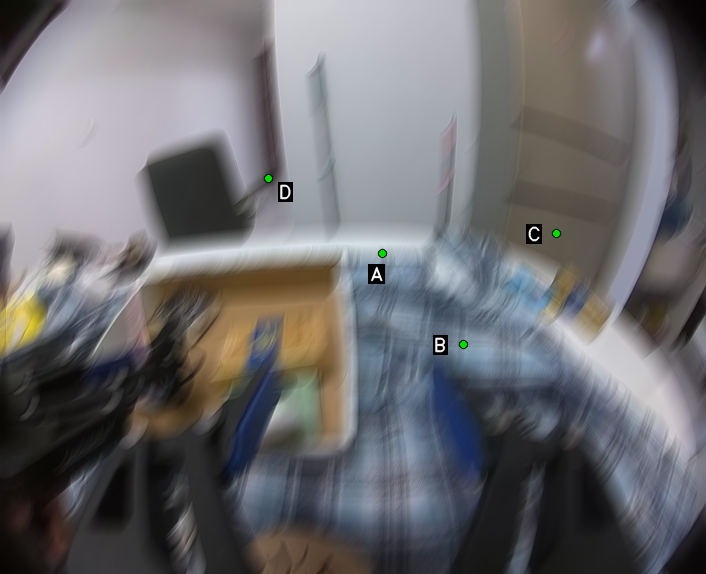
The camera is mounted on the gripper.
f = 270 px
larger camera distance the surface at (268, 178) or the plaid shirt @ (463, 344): the surface at (268, 178)
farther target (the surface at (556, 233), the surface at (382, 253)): the surface at (556, 233)
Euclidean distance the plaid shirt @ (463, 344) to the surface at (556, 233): 900 millimeters
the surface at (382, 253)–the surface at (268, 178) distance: 4068 millimeters
